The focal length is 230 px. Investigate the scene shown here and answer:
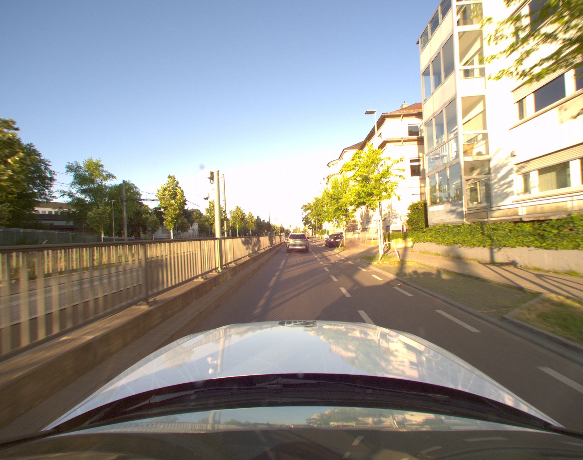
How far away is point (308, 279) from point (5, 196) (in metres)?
9.85

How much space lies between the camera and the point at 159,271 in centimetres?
399

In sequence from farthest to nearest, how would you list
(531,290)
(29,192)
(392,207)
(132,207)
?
1. (132,207)
2. (392,207)
3. (29,192)
4. (531,290)

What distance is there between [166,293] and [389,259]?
31.8 ft

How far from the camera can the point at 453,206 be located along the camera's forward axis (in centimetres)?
1140

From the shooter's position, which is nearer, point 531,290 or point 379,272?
point 531,290

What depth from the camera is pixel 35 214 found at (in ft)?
138

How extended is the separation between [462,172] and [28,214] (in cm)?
6024

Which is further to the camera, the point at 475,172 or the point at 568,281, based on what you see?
the point at 475,172

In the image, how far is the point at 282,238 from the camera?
3488 centimetres

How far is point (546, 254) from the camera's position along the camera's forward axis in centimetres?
651

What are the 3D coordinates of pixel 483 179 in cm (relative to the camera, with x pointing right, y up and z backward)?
(943, 244, -1132)

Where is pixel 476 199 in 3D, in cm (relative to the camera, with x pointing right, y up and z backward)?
(923, 149, -1147)

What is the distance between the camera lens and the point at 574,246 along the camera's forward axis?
5868 mm

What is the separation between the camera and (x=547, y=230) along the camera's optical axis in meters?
6.82

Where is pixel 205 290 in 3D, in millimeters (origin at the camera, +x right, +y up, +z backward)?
(-2037, -1427, -5487)

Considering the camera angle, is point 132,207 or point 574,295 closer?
point 574,295

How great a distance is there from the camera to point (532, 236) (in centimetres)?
718

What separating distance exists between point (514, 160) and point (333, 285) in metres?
9.54

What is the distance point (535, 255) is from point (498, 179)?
4.90m

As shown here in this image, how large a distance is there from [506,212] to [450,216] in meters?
3.16

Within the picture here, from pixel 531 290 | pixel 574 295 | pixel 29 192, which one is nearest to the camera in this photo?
pixel 574 295

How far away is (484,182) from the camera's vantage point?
443 inches
